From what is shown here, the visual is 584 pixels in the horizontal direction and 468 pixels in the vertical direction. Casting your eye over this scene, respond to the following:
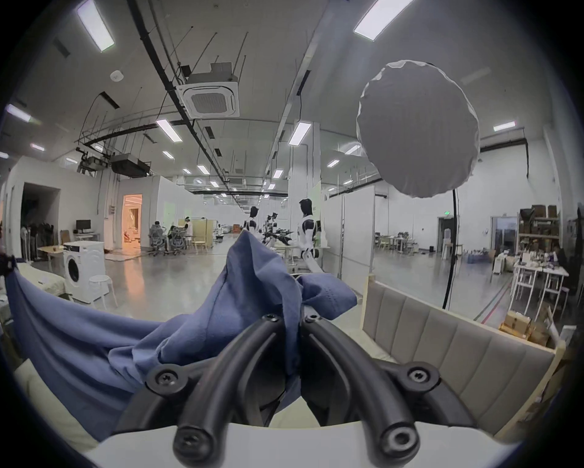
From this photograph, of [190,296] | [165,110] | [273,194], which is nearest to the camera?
[190,296]

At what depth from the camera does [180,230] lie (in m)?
5.661

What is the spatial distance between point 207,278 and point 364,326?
11.735ft

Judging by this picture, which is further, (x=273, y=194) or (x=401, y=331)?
(x=273, y=194)

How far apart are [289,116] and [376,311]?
6894 mm

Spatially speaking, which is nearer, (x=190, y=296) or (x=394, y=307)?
(x=394, y=307)

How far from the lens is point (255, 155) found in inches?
328.06

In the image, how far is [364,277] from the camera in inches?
103.39

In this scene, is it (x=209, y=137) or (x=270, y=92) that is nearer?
(x=270, y=92)

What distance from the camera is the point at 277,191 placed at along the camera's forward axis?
872.5cm

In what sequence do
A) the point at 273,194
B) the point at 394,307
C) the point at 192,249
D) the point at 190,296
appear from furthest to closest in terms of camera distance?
the point at 273,194
the point at 192,249
the point at 190,296
the point at 394,307

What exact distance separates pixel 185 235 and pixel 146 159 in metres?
4.936

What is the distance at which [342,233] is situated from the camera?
3427 millimetres

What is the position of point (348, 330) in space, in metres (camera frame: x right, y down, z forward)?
(0.391, 0.662, 1.045)

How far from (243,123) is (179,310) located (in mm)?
6915

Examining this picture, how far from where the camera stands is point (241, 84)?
3792 mm

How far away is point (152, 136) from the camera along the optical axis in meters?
5.580

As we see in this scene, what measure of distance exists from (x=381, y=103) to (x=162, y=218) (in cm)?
806.9

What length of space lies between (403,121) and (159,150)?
10332mm

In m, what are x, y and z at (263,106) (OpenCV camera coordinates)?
(-0.997, -4.460, 4.988)

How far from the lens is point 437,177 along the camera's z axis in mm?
728

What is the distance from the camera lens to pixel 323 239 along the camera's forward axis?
3660 mm

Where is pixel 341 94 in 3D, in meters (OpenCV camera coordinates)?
(1.553, -4.339, 4.156)
